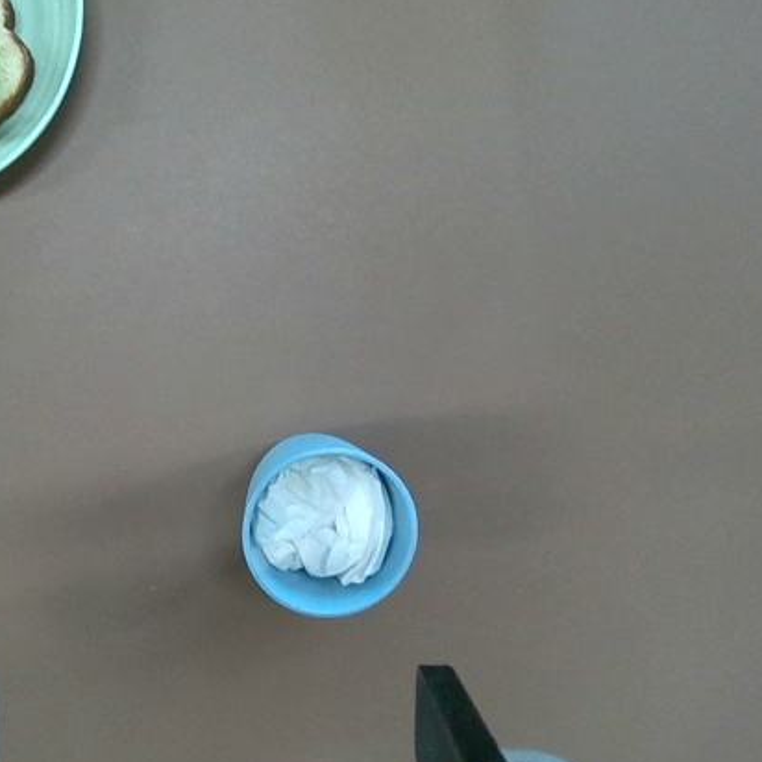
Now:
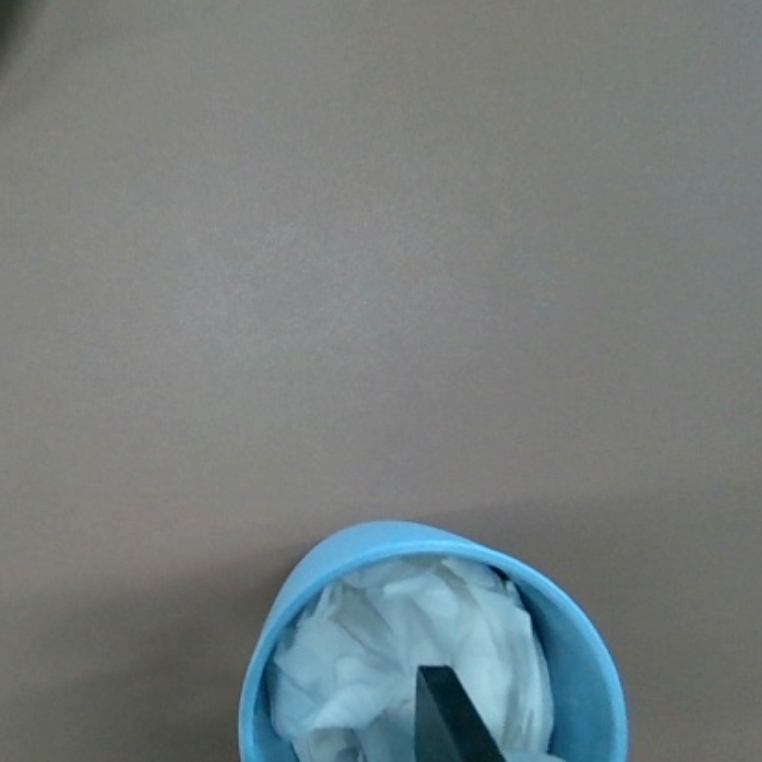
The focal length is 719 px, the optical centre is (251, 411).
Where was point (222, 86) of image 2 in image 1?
[213, 156]
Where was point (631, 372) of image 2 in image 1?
[458, 345]
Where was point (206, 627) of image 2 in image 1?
[203, 496]
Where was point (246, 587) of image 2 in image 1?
[228, 472]
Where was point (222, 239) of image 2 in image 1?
[213, 257]
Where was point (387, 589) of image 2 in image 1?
[312, 470]
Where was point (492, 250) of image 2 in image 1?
[380, 269]
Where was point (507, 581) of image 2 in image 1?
[372, 467]
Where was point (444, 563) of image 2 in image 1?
[340, 458]
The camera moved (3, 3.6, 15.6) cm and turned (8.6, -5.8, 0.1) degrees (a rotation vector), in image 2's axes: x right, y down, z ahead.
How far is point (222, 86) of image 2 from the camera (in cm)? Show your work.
Same point in image 1: (213, 156)
Lens distortion: small
Without the rotation = (213, 156) rotated by (-8.6, 5.8, -0.1) degrees = (286, 272)
Parallax in y = 272 − 86 = 186 px
Pixels from centre = 272 − 411 = -139 px
Depth = (focal length × move down − pixels from centre × move ahead) ÷ parallax = (719 × 3.6 − (-139) × 15.6) ÷ 186 = (2588.4 − (-2168.4)) ÷ 186 = 4756.8 ÷ 186 = 25.6 cm
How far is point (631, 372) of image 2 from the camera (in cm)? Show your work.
Same point in image 1: (458, 345)
Lens distortion: small
Without the rotation = (458, 345) rotated by (-8.6, 5.8, -0.1) degrees = (539, 452)
Parallax in x = 539 − 631 = -92 px
Pixels from centre = 539 − 251 = 288 px
Depth = (focal length × move right − pixels from centre × move ahead) ÷ parallax = (719 × 3 − 288 × 15.6) ÷ (-92) = (2157 − 4492.8) ÷ (-92) = -2335.8 ÷ (-92) = 25.4 cm
